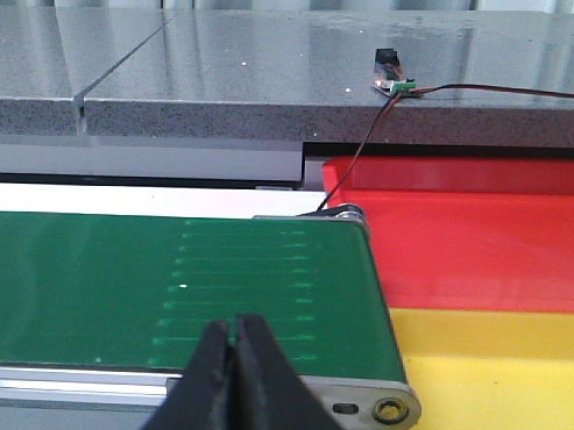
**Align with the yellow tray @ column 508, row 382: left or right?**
Confirmed: right.

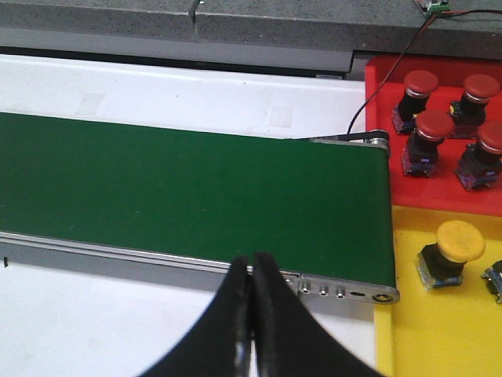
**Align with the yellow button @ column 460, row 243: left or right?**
Confirmed: right.

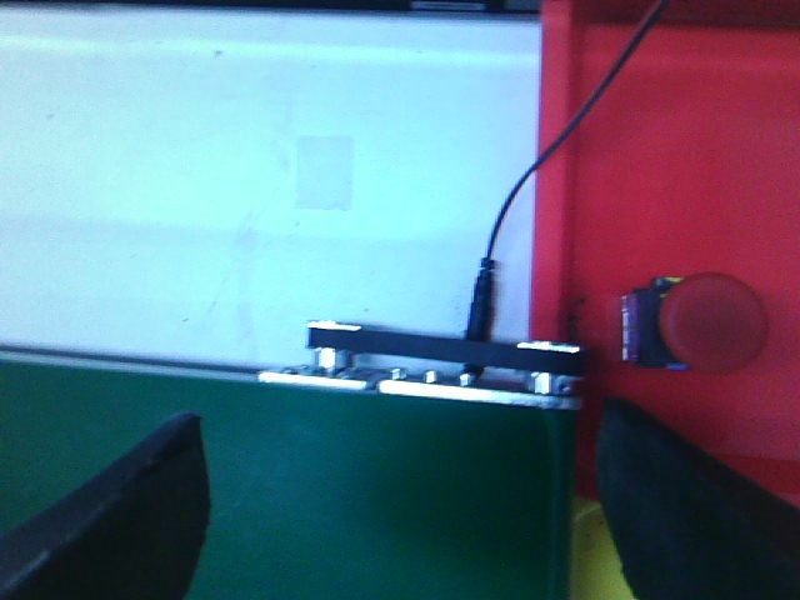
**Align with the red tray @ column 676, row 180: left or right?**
Confirmed: right.

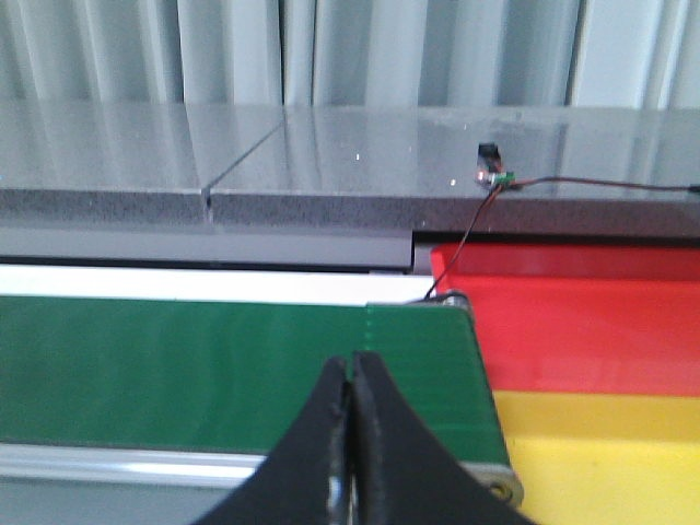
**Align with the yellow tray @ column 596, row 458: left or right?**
Confirmed: right.

